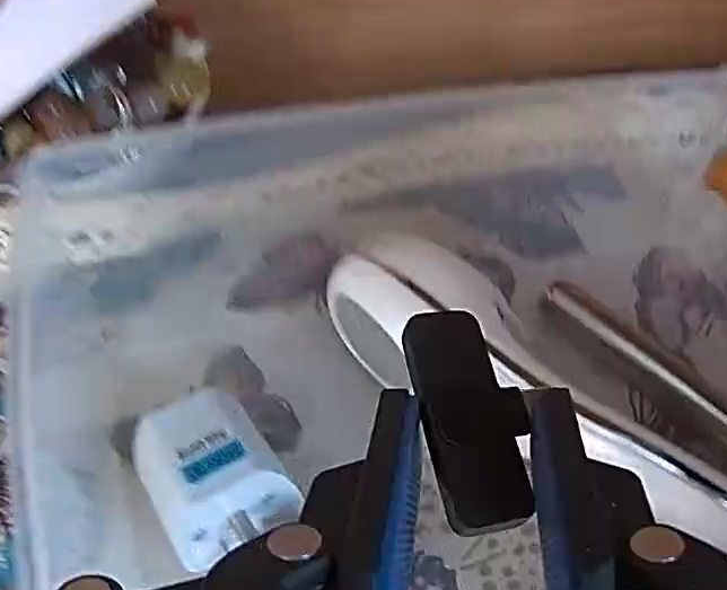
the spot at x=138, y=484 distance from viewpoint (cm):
18.7
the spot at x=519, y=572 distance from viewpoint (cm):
17.6
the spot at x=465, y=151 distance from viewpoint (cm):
28.2
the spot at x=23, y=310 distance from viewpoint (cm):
13.7
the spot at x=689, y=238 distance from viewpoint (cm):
26.6
